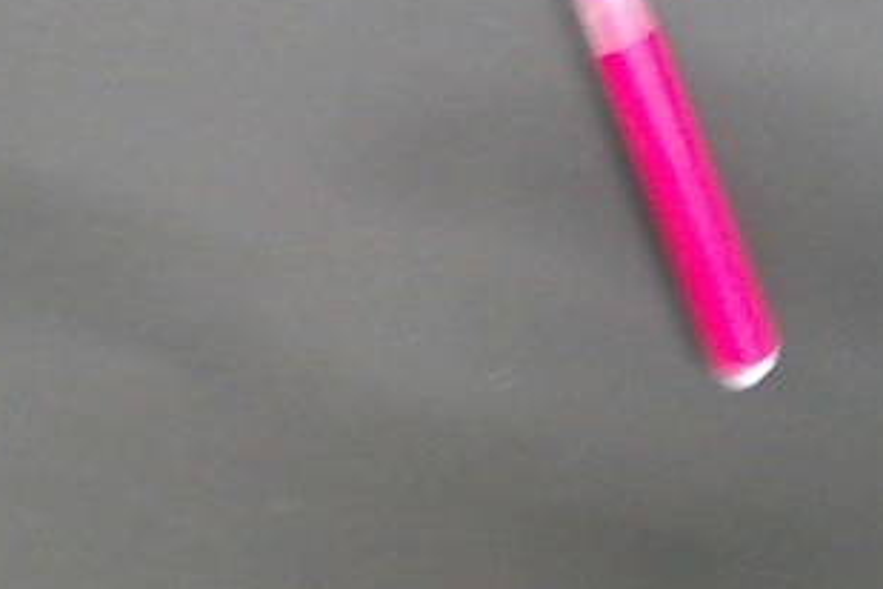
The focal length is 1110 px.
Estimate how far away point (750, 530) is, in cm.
33.6
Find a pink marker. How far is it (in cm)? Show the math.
Location: (658, 121)
Edge pixels: (632, 151), (699, 125)
Size in the image = sqrt((699 - 632)^2 + (151 - 125)^2) = 72 px
Actual size: about 1.8 cm
Depth = focal length * actual size / size in the image = 1110 * 1.8 / 72 = 27.8 cm
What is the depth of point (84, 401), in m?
0.34
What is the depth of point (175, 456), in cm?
34.1
